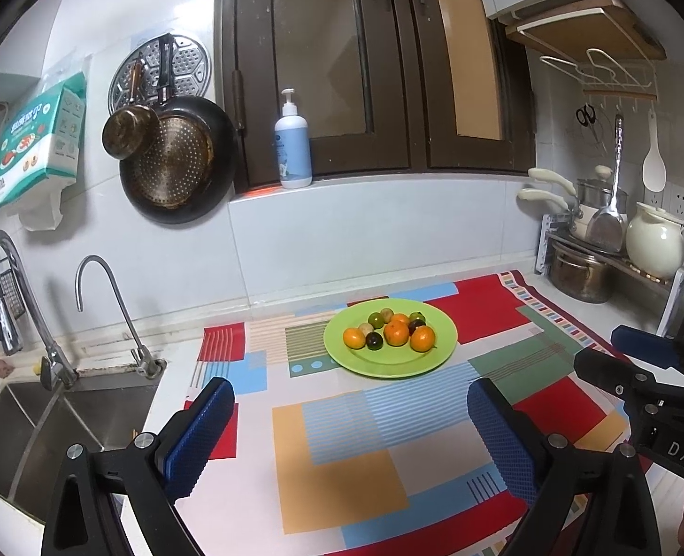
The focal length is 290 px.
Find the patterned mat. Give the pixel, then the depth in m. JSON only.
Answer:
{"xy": [335, 478], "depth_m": 0.251}

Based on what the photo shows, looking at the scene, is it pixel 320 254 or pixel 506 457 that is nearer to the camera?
pixel 506 457

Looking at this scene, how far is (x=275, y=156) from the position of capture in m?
0.516

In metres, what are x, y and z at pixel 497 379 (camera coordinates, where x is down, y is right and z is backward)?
(0.143, 0.224, -0.351)

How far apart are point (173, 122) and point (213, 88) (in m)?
0.097

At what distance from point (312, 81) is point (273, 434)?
2.025 feet

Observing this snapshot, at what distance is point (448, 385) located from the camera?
359mm

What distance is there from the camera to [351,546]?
176 millimetres

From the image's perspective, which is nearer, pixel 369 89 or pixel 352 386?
pixel 352 386

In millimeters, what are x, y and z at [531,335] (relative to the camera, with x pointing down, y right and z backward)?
(97, 341, -431)

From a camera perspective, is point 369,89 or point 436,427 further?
point 369,89

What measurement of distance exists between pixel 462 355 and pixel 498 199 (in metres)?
0.382

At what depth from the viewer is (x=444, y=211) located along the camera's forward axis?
56.1cm

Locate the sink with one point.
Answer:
[73,417]

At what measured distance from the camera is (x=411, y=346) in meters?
0.424

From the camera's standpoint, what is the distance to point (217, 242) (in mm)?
490

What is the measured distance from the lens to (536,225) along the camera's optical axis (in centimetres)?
62.4

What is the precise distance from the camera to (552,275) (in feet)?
1.921

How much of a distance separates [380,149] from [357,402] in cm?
47.9
